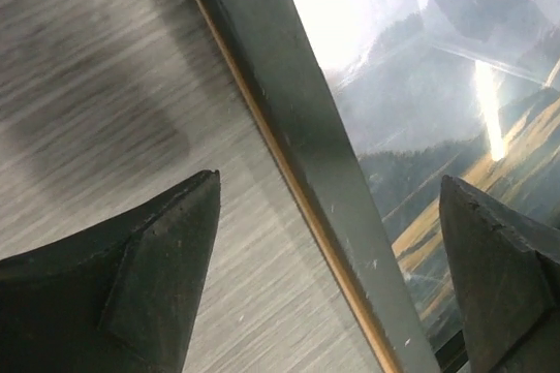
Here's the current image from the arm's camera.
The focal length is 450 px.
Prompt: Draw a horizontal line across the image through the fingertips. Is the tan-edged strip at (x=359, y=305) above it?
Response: No

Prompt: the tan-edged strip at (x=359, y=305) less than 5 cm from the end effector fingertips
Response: No

